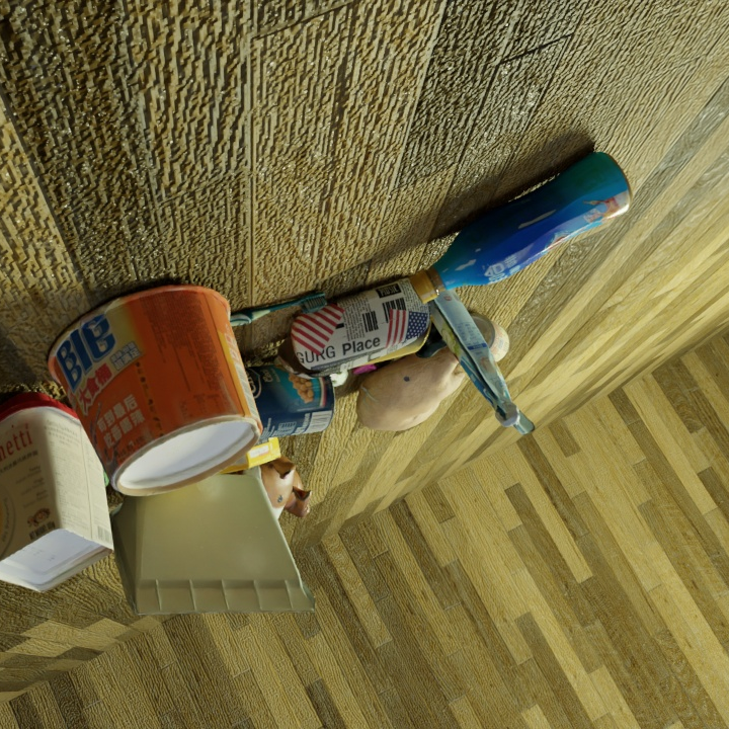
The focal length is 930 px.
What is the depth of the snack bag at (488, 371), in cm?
99.0
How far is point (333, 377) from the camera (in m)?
1.06
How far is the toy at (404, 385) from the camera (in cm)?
122.9
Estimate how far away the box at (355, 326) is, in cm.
93.1
